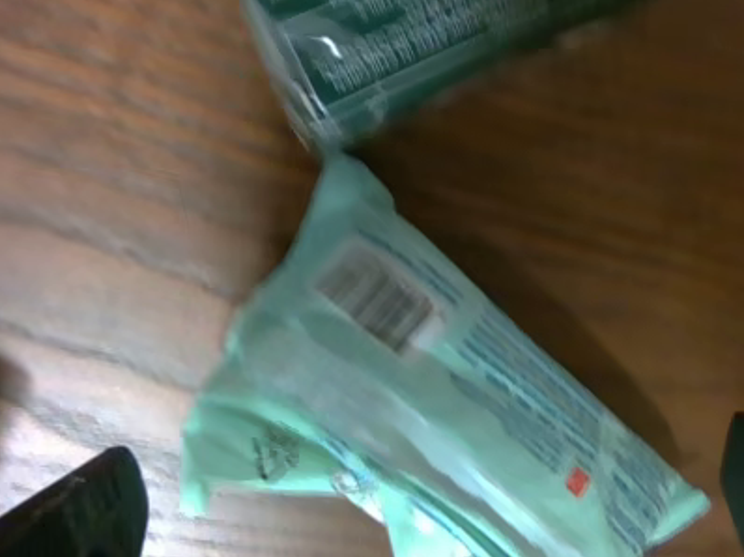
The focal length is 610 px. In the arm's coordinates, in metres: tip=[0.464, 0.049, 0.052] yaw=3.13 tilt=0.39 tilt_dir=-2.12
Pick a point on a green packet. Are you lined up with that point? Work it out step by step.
Green packet: pixel (387, 399)
Where the gripper would land: (387, 428)
Offset right in the image ~ 0.000 m
Offset up in the image ~ 0.005 m
Image right, in the arm's axes = (cos(yaw), sin(yaw)) = (cos(3.13), sin(3.13)) = (-1.000, 0.012)
Image up, in the arm's axes = (-sin(yaw), cos(yaw)) = (-0.012, -1.000)
Move = offset right * image right + offset up * image up = 0.000 * (-1.000, 0.012) + 0.005 * (-0.012, -1.000) = (0.000, -0.005) m
Target = tip + move = (0.464, 0.049) + (0.000, -0.005) = (0.464, 0.044) m
Length of the move = sqrt(0.000**2 + (-0.005)**2) = 0.005 m
Lined up (within 0.02 m)? 0.005 < 0.02, so yes
